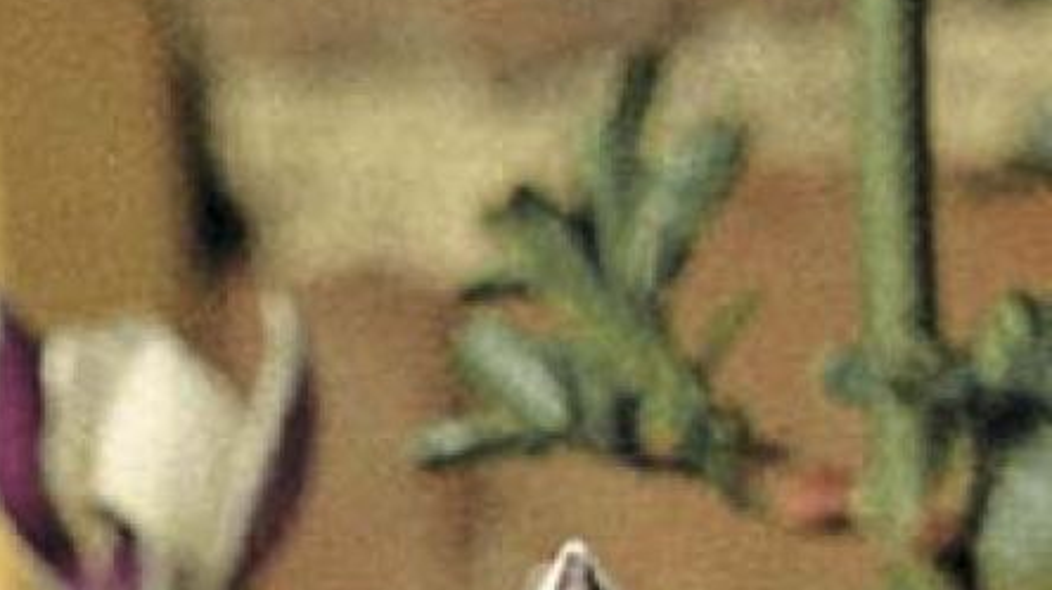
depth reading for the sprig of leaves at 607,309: 0.466 m
